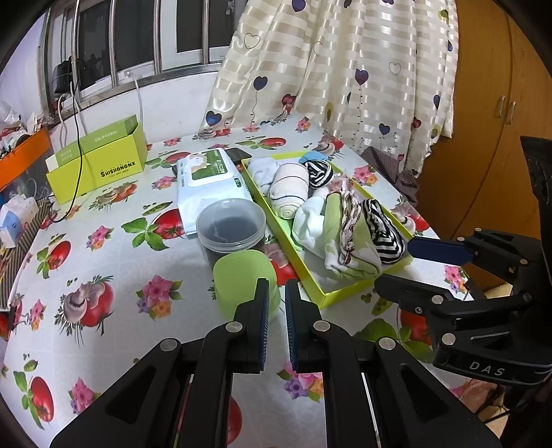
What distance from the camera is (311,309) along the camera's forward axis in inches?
3.73

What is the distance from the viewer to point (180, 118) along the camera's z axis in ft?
1.695

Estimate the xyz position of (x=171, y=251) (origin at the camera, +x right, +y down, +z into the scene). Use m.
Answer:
(-0.132, 0.026, 0.248)

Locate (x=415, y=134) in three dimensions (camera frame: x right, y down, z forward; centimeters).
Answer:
(59.9, -40.9, 68.2)

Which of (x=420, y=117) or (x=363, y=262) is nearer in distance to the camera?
(x=363, y=262)

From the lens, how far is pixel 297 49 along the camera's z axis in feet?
1.385

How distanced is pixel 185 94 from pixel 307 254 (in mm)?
559

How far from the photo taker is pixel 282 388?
0.144m

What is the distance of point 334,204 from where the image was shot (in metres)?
0.228

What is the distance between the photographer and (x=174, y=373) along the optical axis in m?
0.053

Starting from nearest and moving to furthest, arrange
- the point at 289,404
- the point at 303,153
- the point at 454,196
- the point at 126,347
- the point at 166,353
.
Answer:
the point at 166,353
the point at 289,404
the point at 126,347
the point at 303,153
the point at 454,196

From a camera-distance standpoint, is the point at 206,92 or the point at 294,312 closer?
the point at 294,312

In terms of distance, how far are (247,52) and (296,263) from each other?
0.571m

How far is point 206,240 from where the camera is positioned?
0.186 m

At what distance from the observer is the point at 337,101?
0.560 meters

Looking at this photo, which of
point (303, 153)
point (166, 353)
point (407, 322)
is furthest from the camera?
point (303, 153)

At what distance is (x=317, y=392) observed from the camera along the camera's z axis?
141mm

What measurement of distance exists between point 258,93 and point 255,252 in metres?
0.524

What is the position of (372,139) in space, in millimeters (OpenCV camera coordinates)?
(399, -376, 739)

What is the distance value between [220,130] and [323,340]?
64.3 centimetres

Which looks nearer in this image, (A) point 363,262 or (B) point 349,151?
(A) point 363,262

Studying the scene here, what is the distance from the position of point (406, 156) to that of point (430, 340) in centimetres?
86.6

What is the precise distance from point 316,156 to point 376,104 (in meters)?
0.544
